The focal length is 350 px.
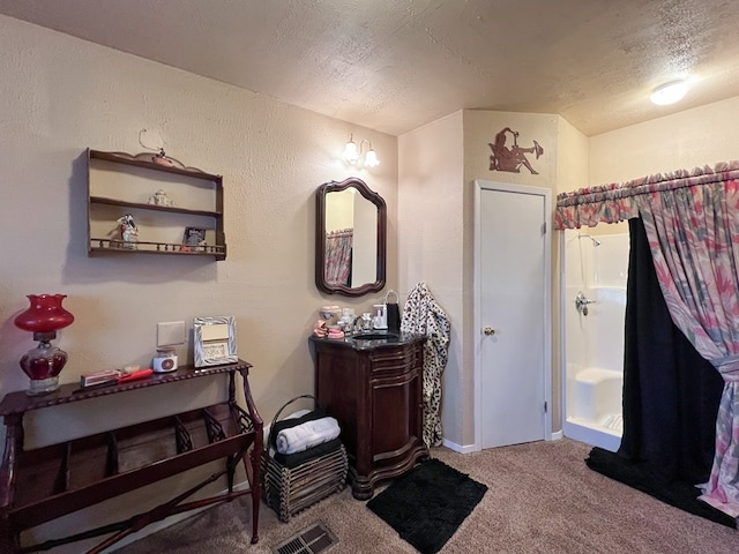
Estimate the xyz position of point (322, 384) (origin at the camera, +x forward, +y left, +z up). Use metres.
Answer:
(2.39, 0.32, -0.75)

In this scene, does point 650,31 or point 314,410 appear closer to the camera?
point 650,31

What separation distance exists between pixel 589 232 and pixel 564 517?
2.34 m

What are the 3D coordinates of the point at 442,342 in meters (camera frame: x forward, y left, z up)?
(2.58, -0.55, -0.49)

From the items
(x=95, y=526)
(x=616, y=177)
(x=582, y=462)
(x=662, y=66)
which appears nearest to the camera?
(x=95, y=526)

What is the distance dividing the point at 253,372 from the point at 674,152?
3.50 m

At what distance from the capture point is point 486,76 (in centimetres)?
209

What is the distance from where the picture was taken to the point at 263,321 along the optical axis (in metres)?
2.24

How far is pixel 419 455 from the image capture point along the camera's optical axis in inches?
94.2

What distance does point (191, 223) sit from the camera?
78.4 inches

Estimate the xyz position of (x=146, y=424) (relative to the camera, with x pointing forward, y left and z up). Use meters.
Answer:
(1.79, 1.16, -0.77)

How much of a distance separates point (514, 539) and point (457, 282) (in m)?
1.52

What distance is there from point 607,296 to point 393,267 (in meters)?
1.98

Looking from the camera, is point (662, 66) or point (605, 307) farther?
point (605, 307)

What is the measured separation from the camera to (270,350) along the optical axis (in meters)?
2.26

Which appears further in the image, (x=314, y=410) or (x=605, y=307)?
(x=605, y=307)

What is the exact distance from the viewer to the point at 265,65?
194 cm

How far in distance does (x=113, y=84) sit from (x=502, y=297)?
107 inches

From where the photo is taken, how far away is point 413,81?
212cm

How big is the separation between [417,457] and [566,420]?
1343mm

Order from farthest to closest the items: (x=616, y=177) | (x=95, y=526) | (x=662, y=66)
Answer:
(x=616, y=177) → (x=662, y=66) → (x=95, y=526)

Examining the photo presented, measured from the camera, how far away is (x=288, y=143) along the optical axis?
2.36 meters

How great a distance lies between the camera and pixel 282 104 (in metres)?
2.33
